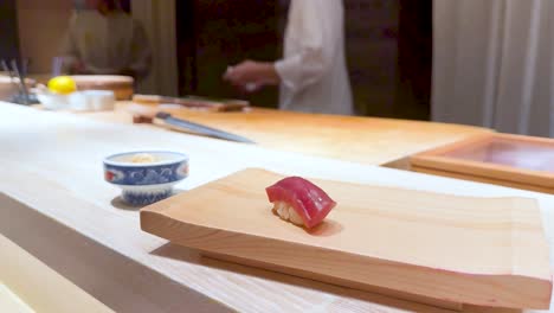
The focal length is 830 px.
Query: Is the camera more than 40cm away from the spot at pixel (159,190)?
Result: yes
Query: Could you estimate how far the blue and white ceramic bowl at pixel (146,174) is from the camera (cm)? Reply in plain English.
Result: Depth: 84.4cm.
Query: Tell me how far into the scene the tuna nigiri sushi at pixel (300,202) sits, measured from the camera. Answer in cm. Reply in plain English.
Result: Somewhere near 75.0cm.
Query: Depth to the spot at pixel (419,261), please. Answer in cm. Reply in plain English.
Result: Close to 69.7cm.
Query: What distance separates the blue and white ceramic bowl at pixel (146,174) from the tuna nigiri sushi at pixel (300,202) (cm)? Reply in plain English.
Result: ~18.1cm
